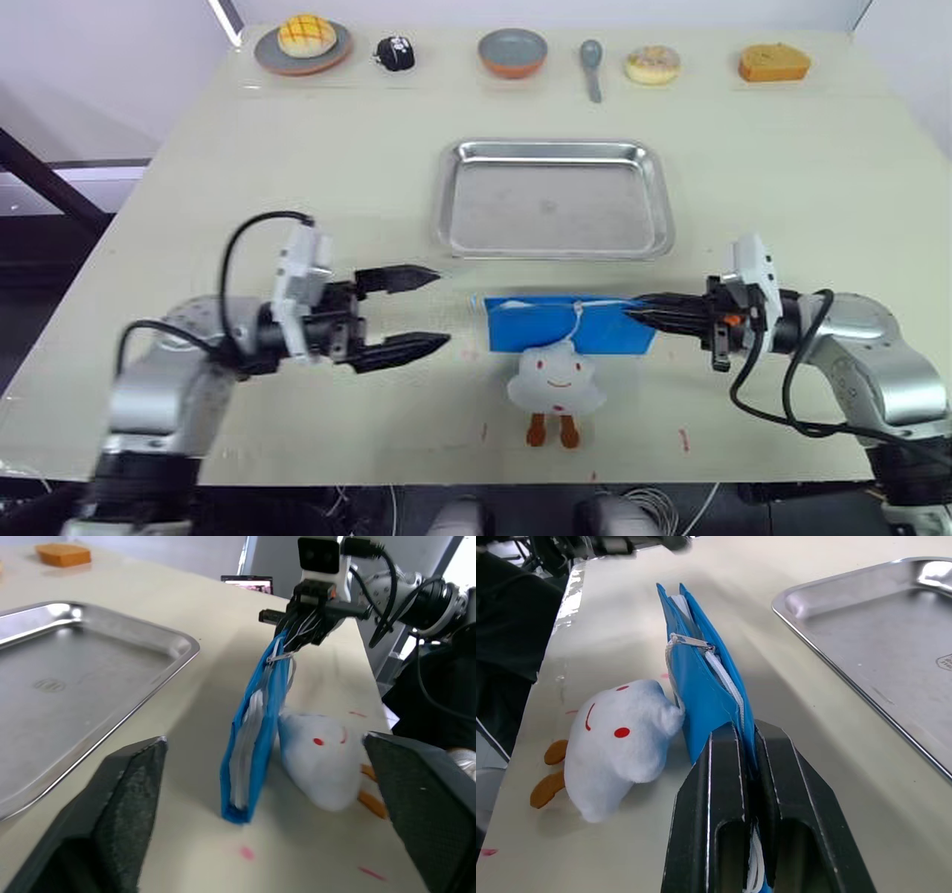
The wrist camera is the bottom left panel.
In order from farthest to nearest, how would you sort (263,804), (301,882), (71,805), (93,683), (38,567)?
(38,567), (93,683), (263,804), (301,882), (71,805)

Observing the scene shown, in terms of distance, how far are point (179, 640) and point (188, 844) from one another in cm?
26.4

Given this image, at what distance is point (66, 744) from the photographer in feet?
0.702

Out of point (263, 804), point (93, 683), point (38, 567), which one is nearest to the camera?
point (263, 804)

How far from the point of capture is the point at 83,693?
10.70 inches

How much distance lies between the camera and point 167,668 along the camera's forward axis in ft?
1.029

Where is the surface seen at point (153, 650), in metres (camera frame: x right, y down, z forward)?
(-0.109, -0.081, 0.367)

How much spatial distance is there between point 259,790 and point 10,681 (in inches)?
10.02

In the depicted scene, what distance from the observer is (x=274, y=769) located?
9.12 inches

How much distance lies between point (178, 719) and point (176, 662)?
0.302 feet

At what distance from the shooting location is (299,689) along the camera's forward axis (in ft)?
1.152

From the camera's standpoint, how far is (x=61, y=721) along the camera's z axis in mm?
235

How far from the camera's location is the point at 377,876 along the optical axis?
0.173 meters

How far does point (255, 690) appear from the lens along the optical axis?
193 millimetres

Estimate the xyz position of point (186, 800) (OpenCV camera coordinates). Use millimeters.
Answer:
(-35, 57, 192)

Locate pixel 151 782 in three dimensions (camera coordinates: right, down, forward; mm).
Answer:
(-26, 20, 85)

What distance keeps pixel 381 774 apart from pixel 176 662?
0.886 feet

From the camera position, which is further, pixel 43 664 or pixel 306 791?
pixel 43 664

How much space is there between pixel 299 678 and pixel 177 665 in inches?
6.13

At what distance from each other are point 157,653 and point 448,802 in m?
0.344

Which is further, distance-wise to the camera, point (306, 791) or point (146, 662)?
point (146, 662)

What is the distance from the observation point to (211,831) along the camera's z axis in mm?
178

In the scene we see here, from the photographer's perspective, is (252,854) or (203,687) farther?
(203,687)
